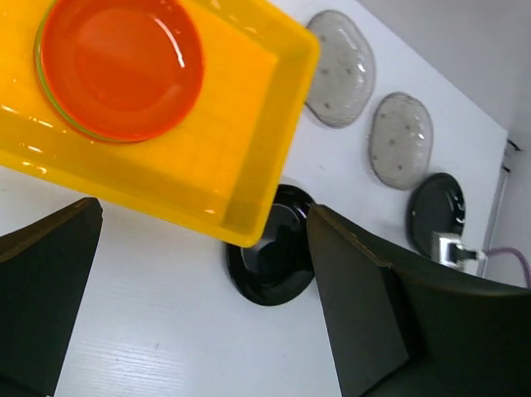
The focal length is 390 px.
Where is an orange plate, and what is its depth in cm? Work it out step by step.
Position in the image: (120, 55)
Endpoints: (40, 58), (203, 58)
Apparent span = 203 - 40 = 163 px
Real span ≈ 15.1 cm
Distance from the camera = focal length × real span / apparent span = 390 × 15.1 / 163 = 36.1 cm
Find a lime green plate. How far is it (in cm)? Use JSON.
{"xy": [41, 74], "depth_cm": 32.9}
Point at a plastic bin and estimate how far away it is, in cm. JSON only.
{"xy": [237, 123], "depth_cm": 45.3}
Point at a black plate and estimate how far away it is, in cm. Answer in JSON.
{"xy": [276, 249], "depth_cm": 48.7}
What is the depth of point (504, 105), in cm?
67.7
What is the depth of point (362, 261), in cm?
9.2
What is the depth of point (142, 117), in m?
0.382
